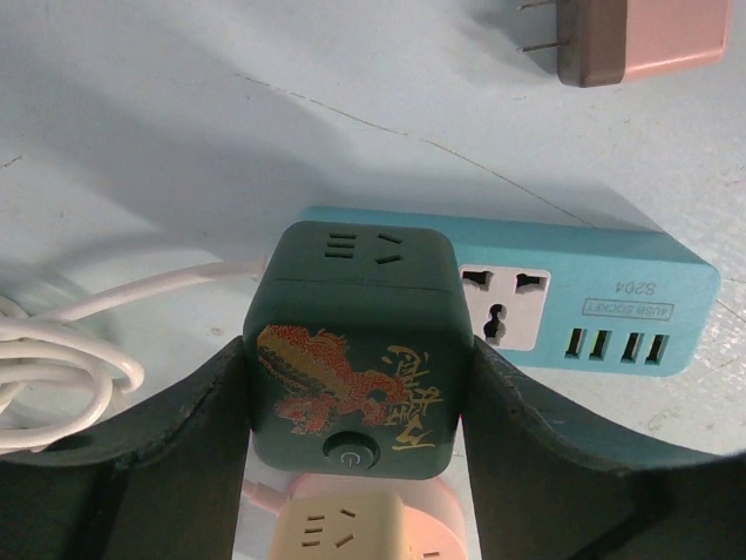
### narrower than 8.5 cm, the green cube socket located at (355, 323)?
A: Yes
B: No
A

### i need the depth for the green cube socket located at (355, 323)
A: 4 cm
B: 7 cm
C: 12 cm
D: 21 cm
C

